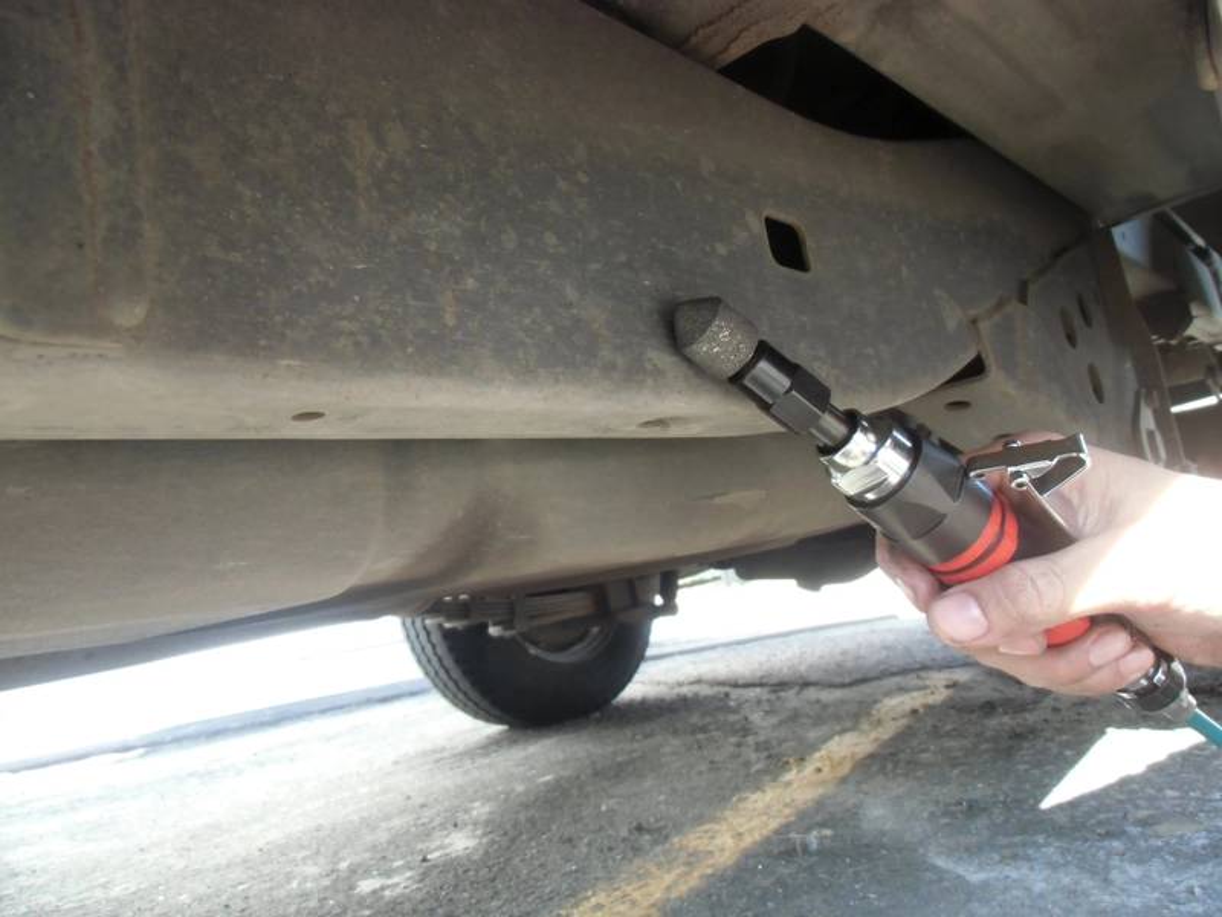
**Tell me the distance between the spot at x=944, y=42 and the black tire seen at x=526, y=670.**
Straight line: 2.31 meters.

**Give an estimate of the distance between the spot at x=753, y=285 and the spot at x=433, y=259.**
Approximately 0.37 meters.

**How far is the black tire from where the picture was taken?**
It's about 3.33 meters away.

**Which one is more distant from the lens: the spot at x=433, y=259 or the spot at x=753, y=285?**
I'd go with the spot at x=753, y=285.

